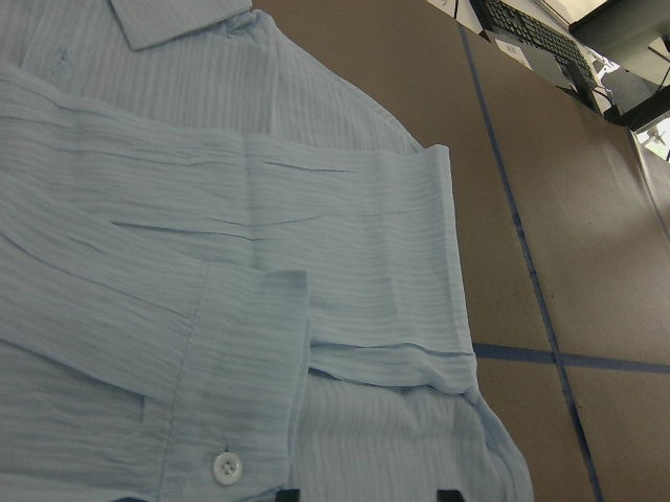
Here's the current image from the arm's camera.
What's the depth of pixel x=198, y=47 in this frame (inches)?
The depth is 11.7 in.

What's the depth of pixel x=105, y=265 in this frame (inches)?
The depth is 8.1 in.

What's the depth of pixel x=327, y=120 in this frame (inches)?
The depth is 13.5 in.

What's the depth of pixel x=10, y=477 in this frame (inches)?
The depth is 6.2 in.

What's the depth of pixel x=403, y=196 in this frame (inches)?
The depth is 14.0 in.

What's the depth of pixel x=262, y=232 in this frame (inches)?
The depth is 10.5 in.

